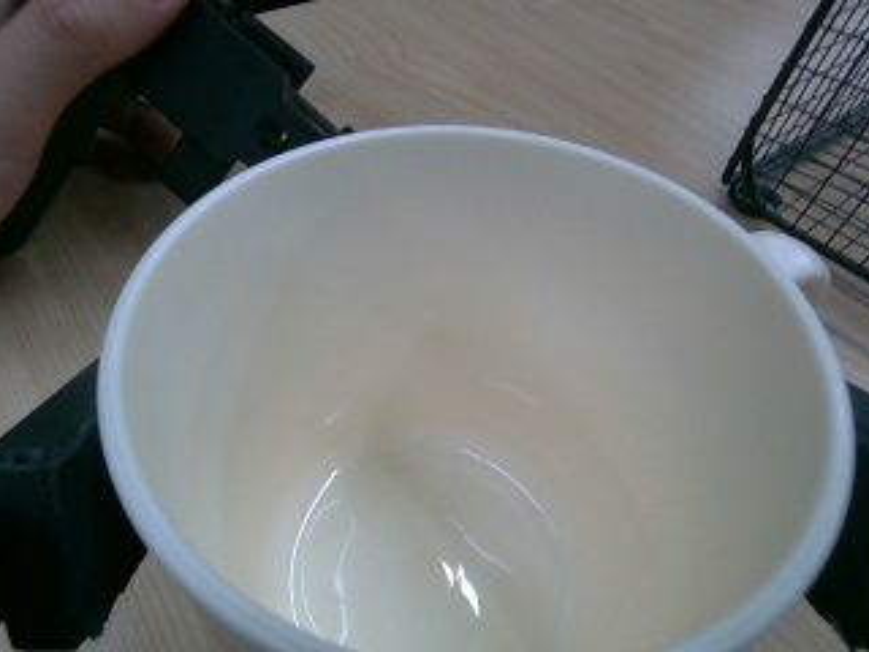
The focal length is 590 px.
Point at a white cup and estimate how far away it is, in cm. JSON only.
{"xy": [468, 408], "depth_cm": 13.2}
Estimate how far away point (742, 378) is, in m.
0.080
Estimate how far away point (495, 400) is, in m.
0.127
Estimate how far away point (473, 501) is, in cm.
12.8
